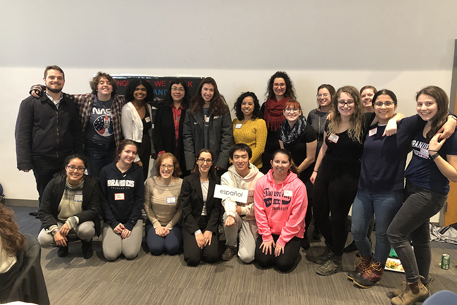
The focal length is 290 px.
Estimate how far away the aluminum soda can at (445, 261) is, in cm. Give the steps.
Opposite edges: (446, 254), (444, 269)
Real size: about 14.4 cm
Size in pixels = sqrt((446 - 444)^2 + (269 - 254)^2) = 15 px
Depth = focal length * real size / size in pixels = 290 * 14.4 / 15 = 278.4 cm
